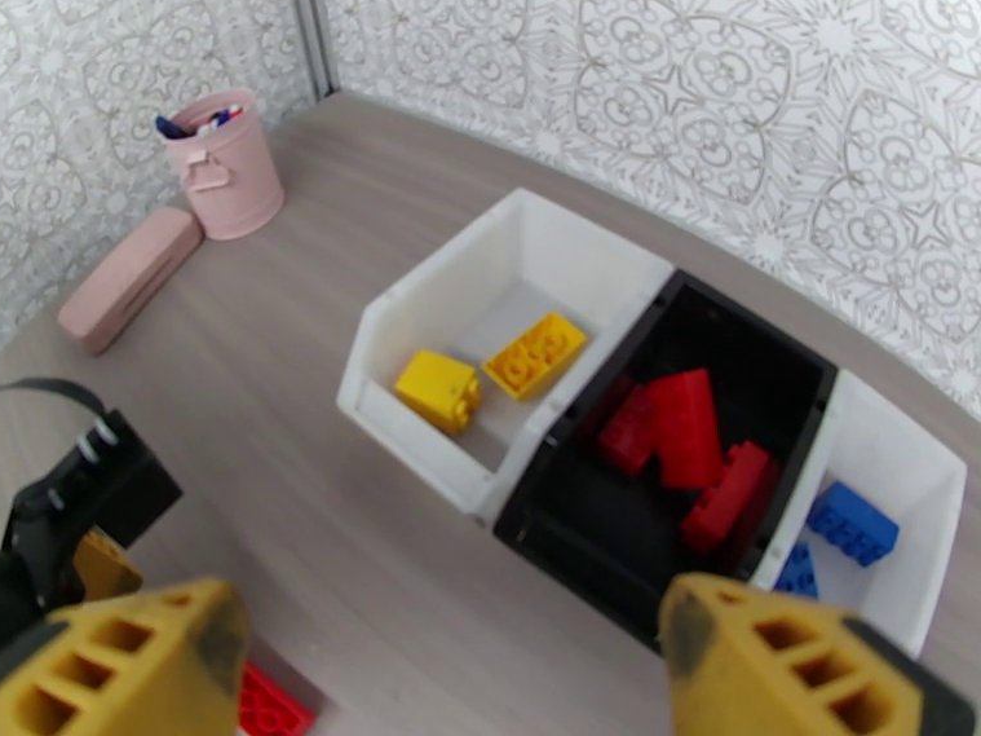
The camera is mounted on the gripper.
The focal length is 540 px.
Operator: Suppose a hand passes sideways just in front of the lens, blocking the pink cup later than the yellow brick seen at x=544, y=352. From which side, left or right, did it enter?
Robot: right
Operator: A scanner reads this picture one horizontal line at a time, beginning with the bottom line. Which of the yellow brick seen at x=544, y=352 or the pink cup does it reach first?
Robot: the yellow brick
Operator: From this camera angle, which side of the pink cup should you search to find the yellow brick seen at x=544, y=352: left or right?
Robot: right
